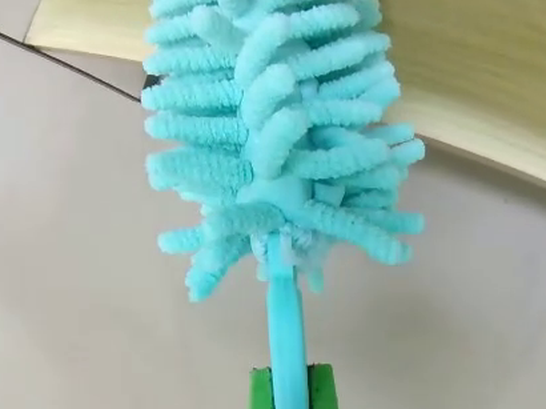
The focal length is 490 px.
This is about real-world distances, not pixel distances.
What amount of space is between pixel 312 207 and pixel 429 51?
122 millimetres

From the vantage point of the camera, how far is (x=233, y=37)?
0.119m

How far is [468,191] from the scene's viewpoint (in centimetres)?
34.2

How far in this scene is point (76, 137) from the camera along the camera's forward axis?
39.8cm

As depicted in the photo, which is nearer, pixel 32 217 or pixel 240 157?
pixel 240 157

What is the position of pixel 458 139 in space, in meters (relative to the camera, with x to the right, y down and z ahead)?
(0.078, -0.029, 0.194)

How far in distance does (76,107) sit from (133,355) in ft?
0.720

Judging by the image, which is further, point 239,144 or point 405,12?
point 405,12

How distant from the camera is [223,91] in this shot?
0.124 meters

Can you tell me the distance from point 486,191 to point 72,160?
338mm

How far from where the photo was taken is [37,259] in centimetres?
40.7

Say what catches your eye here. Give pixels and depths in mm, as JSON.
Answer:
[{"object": "teal duster", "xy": [271, 125], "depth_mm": 110}]

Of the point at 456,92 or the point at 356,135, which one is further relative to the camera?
the point at 456,92

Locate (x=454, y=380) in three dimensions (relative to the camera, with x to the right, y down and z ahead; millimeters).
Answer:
(140, 131, 336)

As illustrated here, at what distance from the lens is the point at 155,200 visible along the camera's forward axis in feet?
1.235

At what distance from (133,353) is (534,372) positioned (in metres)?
0.322

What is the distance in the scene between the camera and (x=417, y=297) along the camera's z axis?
1.155ft

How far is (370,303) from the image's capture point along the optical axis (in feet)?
1.200
